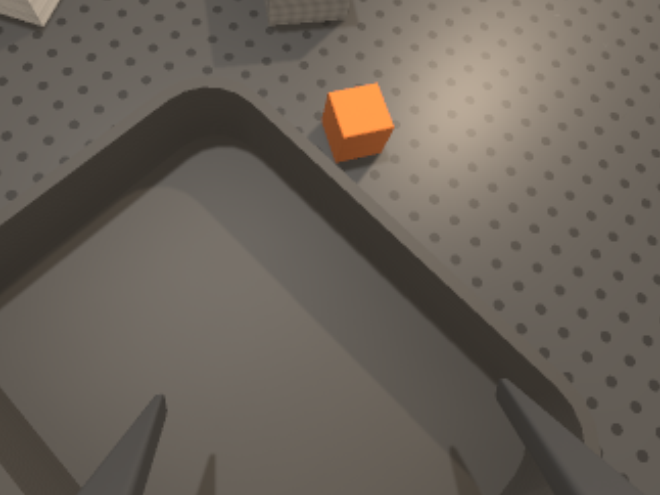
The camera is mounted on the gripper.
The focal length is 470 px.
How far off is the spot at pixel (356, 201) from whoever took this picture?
That's 17.3 centimeters.
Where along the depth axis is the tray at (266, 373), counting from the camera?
That's 18.4 centimeters.
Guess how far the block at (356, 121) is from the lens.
20.1 centimeters.
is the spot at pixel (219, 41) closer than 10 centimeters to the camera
No.
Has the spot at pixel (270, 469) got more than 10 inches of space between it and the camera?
No.
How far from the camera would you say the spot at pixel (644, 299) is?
About 22.2 centimeters.
